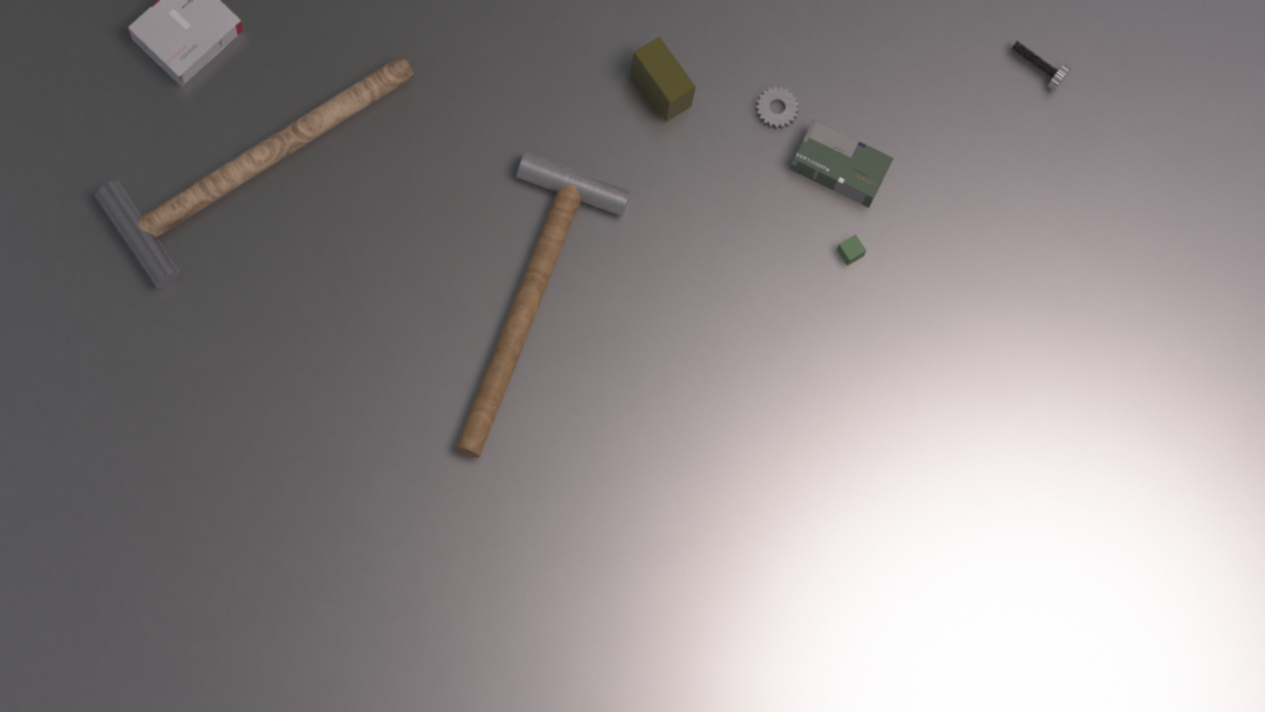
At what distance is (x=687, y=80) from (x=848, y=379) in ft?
1.081

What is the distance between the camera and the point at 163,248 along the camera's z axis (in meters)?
2.711

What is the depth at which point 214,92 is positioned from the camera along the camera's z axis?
109.14 inches

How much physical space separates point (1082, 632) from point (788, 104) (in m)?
0.590

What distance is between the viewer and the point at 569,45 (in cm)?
280.5

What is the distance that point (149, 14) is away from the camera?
9.051 feet

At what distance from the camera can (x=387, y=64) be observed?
2.768m

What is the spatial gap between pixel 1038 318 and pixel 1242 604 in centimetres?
33.8

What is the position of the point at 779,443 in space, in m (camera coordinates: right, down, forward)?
(0.141, 0.084, 2.712)

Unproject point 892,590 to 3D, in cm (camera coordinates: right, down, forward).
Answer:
(24.7, 22.3, 268.1)

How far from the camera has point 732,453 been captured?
8.880 ft

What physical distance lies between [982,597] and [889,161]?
0.435 m

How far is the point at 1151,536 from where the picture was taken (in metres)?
2.708

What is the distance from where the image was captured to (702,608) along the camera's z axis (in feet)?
8.747

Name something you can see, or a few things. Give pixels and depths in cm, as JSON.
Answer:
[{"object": "hammer", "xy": [237, 172], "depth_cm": 272.6}]
